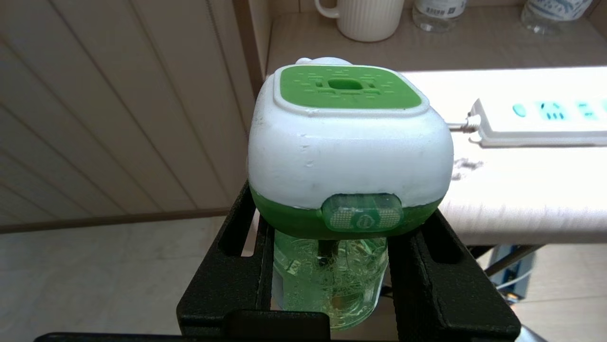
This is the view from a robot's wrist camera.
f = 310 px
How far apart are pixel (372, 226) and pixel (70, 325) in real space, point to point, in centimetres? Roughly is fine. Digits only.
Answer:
131
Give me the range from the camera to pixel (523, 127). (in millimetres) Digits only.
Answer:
318
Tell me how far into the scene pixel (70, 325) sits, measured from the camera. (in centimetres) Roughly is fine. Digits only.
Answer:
101
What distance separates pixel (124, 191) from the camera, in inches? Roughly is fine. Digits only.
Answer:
41
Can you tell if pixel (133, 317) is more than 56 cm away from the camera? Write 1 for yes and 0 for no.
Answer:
1
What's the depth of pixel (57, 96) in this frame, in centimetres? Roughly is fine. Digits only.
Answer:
70
